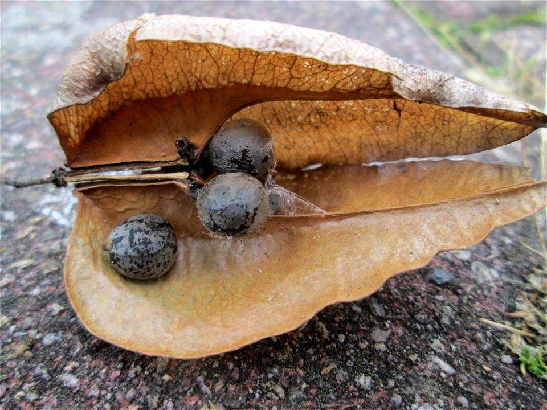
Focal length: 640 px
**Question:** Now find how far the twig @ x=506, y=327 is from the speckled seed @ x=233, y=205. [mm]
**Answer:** 30 millimeters

